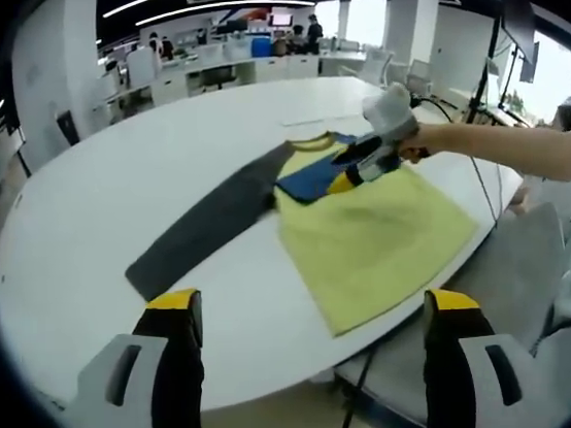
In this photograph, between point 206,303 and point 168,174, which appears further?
point 168,174

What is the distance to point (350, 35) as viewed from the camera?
16.703 ft

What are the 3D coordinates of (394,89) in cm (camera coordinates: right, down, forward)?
(14.2, -16.7, 23.1)

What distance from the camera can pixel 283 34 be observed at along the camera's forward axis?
4009 mm

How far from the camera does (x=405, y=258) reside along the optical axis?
0.30m

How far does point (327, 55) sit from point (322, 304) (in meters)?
3.04

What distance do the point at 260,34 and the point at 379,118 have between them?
29.804 feet

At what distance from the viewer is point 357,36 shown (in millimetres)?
4919

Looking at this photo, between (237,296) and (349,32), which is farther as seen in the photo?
(349,32)

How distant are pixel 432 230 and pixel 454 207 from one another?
0.355 feet

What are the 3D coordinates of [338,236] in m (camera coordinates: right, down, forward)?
(0.083, 0.036, 0.336)

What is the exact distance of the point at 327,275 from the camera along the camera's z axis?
291 millimetres

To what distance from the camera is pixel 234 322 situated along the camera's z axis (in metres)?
0.25

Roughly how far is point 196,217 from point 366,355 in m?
0.34

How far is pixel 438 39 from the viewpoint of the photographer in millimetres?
2765

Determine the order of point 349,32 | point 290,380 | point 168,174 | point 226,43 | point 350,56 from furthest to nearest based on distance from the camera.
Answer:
point 349,32, point 350,56, point 226,43, point 168,174, point 290,380

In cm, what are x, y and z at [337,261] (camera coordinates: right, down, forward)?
(7.4, 7.0, 30.6)

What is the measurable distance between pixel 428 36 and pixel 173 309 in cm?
504.8

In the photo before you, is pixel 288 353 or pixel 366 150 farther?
pixel 366 150

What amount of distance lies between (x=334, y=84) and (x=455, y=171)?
0.85 m

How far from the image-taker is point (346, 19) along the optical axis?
15.869ft

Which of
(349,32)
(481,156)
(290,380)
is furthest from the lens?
(349,32)

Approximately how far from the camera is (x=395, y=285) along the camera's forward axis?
0.888 ft
